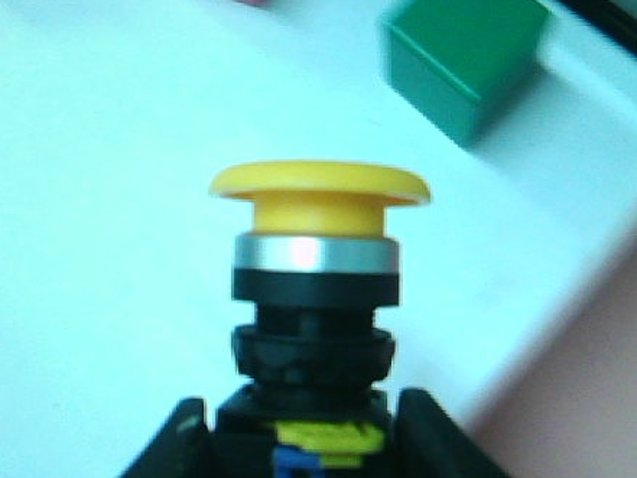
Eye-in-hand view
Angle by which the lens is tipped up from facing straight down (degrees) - 13°
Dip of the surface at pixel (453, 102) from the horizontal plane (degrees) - 89°
